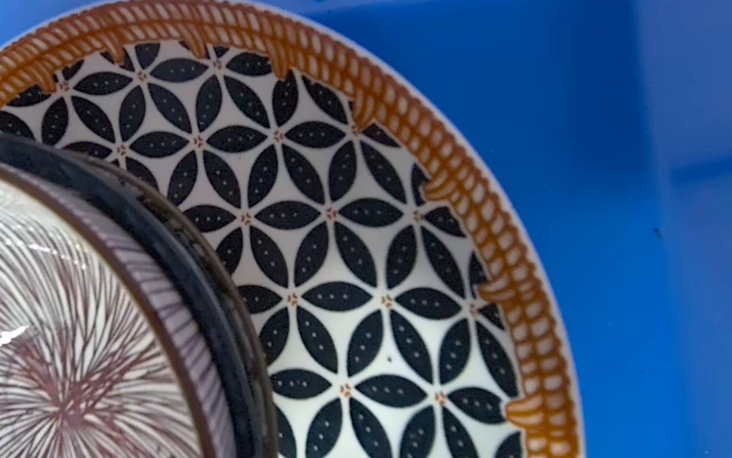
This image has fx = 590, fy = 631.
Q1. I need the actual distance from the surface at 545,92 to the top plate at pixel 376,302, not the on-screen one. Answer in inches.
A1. Around 3.3 inches

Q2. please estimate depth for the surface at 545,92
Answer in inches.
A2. Around 7.9 inches

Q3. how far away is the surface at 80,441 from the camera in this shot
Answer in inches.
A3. Around 5.3 inches

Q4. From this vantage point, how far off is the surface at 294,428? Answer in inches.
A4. Around 6.8 inches

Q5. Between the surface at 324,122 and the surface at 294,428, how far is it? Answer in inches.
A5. Around 3.2 inches

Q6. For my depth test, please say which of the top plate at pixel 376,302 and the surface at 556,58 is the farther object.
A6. The surface at 556,58

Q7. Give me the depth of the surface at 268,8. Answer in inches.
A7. Around 5.6 inches

